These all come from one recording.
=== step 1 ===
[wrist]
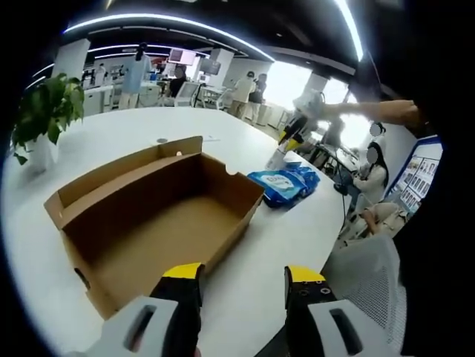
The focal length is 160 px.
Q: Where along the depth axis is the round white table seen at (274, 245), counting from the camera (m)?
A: 0.299 m
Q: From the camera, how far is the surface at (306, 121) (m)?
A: 0.395 m
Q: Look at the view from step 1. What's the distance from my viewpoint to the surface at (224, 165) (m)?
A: 0.289 m
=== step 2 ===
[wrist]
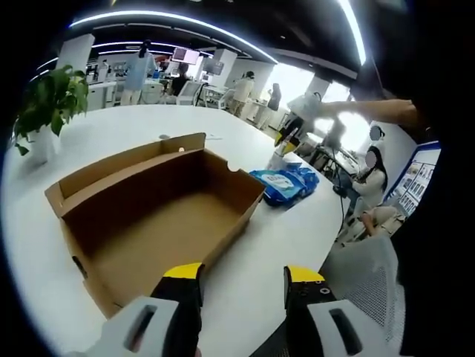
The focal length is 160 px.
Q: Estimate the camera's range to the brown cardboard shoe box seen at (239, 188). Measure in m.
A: 0.301 m
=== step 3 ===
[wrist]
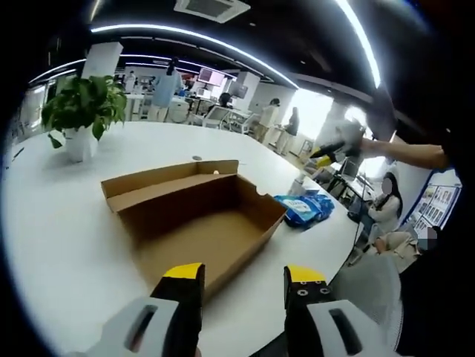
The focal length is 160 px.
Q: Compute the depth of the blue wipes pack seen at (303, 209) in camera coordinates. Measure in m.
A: 0.457 m
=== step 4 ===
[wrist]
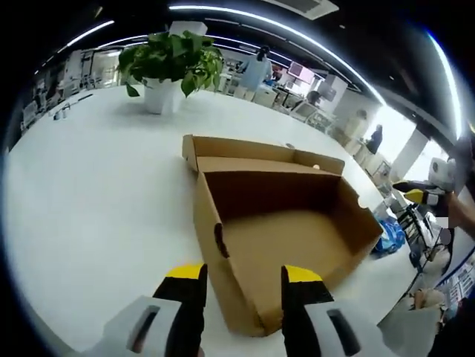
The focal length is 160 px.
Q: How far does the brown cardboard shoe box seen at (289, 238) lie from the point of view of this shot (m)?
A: 0.237 m
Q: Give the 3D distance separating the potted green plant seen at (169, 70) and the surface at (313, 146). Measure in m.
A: 0.655 m
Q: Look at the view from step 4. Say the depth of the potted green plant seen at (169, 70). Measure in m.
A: 0.284 m
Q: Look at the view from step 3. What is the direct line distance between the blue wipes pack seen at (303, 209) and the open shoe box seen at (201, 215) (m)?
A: 0.303 m
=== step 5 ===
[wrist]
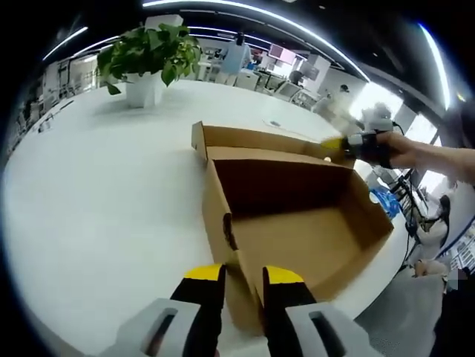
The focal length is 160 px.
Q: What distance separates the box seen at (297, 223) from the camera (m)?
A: 0.216 m
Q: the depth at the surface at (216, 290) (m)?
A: 0.075 m
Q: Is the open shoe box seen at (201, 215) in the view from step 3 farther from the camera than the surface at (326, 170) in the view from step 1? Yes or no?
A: no
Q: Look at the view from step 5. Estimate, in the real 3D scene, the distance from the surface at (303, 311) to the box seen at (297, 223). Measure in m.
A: 0.170 m
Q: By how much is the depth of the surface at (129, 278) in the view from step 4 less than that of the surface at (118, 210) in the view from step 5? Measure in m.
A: 0.040 m
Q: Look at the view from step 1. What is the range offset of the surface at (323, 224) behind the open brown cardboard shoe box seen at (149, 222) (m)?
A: 0.175 m
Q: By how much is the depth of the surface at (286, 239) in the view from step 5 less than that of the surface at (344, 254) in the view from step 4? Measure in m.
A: 0.054 m
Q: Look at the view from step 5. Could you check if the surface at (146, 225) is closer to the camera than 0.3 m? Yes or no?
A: yes
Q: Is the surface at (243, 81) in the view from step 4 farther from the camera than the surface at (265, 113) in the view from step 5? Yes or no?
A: yes
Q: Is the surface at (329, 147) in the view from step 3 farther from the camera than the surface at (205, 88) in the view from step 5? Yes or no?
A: no
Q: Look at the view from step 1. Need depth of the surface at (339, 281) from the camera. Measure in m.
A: 0.239 m
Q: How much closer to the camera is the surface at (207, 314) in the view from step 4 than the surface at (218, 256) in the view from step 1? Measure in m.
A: 0.075 m
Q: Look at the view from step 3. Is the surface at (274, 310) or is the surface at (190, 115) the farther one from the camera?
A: the surface at (190, 115)
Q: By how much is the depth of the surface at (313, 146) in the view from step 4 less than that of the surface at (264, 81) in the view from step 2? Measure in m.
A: 3.402 m
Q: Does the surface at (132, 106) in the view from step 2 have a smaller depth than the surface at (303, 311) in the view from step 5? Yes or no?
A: no
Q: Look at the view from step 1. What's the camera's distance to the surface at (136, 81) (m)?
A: 1.477 m
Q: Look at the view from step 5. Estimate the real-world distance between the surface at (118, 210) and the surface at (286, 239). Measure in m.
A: 0.235 m
